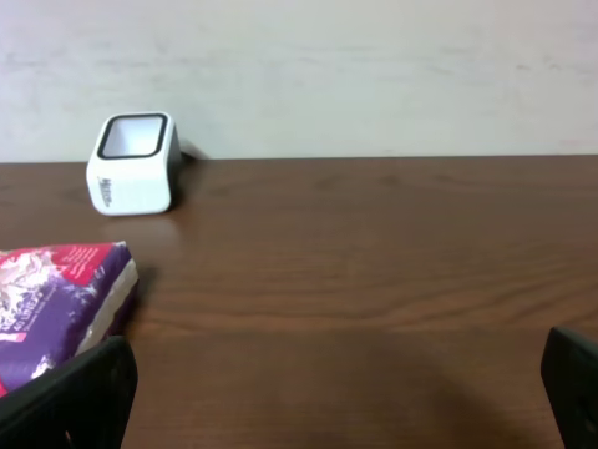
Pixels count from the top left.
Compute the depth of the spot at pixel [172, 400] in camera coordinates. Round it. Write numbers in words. Twenty-eight centimetres
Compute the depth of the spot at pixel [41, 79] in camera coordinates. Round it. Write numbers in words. Fifty-eight centimetres
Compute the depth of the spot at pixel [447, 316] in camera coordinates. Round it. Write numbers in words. Thirty-two centimetres
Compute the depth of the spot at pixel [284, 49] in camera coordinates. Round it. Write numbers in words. Fifty-four centimetres
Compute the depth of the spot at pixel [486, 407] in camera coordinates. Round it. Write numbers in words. Twenty-five centimetres
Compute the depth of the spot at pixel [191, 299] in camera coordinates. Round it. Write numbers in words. Thirty-six centimetres
